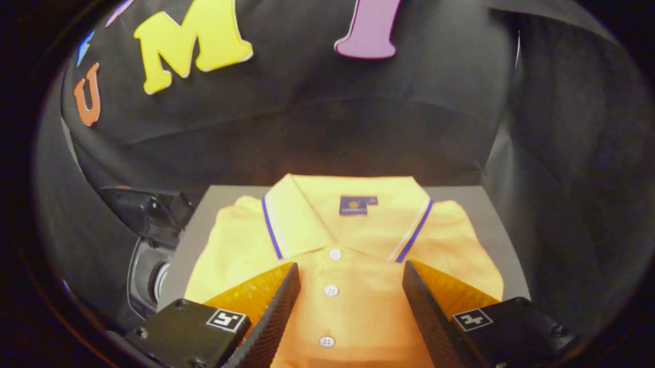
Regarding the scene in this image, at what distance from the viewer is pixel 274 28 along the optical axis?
12.74 inches

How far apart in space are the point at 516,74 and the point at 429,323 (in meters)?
0.574

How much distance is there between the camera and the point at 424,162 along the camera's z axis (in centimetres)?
54.8

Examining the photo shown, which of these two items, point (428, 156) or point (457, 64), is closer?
point (457, 64)

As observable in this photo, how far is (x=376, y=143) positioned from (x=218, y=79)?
1.524 ft

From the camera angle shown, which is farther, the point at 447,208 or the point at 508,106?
the point at 508,106

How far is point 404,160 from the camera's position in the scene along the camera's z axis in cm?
57.0

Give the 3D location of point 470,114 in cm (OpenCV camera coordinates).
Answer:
(33.9, -19.5, 40.9)

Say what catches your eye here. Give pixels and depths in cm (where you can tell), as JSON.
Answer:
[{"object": "grey worktop", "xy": [495, 219], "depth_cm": 16.9}, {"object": "black cloth wall", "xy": [322, 112], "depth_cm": 51.5}, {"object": "folded yellow polo shirt", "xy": [348, 312]}, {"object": "grey bench", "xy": [495, 252], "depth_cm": 14.0}, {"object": "dark washing machine", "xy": [148, 252]}]

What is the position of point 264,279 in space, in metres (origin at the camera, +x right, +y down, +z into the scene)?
(-0.042, 0.069, 0.121)

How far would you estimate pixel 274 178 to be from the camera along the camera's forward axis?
0.705 m

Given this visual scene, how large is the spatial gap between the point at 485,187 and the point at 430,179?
6.72 inches

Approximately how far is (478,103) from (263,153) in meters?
0.605

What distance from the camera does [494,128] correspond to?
40.1 cm

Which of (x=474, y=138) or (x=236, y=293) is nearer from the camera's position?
(x=236, y=293)

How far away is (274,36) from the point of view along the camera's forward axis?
0.339 meters

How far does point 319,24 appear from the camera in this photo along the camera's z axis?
1.054 ft

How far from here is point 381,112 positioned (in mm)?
497
